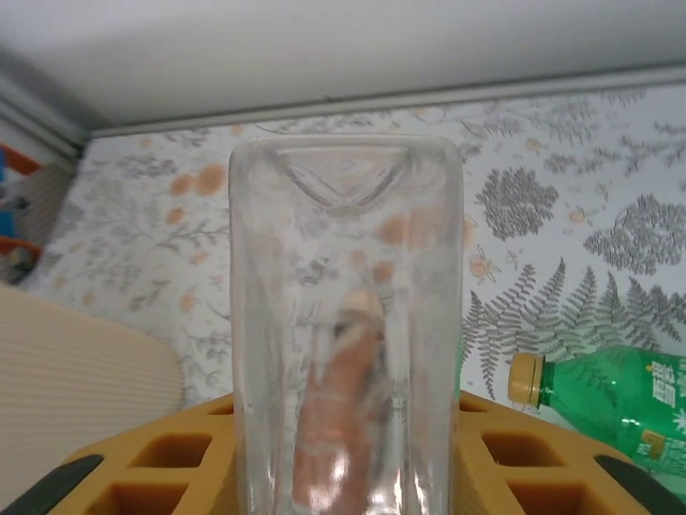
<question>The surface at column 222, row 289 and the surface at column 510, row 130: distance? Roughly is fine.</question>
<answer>29 cm.</answer>
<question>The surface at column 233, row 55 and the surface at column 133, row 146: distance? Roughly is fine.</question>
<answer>19 cm.</answer>
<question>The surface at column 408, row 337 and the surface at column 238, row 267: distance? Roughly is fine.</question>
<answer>3 cm.</answer>
